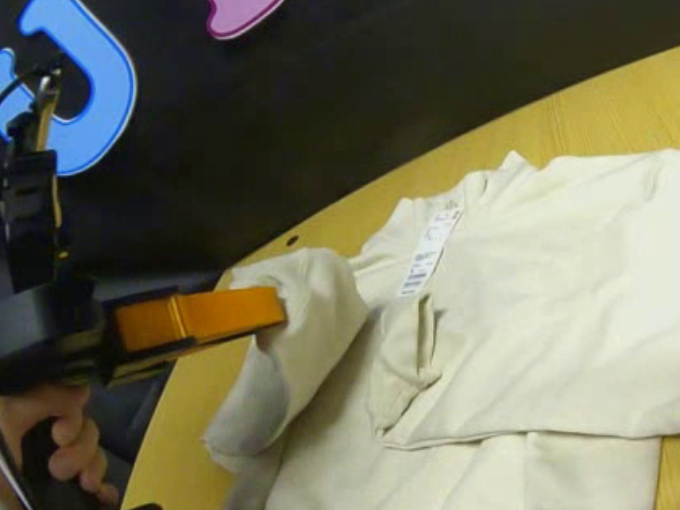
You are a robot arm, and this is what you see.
I'd like the distance from the camera to pixel (669, 471). Measure in centimetres. Reply in plain English.
Estimated at 18.8 cm.
Say the depth of pixel (153, 257). Measure in centimetres. Reply in plain English.
93.9 cm.
What is the distance between the camera and pixel (192, 270), in centimetres? Reply in plain English.
It's 95.9 cm away.
